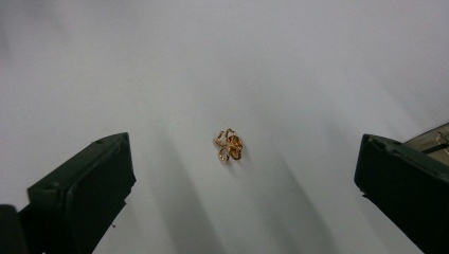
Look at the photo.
How wide must the gripper open to fit around the trinket? Answer in a sentence. -> Side to side, the width of the trinket is about 1.2 centimetres.
What distance is the trinket from the camera at? Answer in a sentence. -> The photo places the trinket at a depth of 12.9 centimetres.
Give an estimate of the distance between the trinket at (228, 145) and the box at (431, 140). Answer in a sentence. -> The distance of the trinket from the box is about 9.7 centimetres.
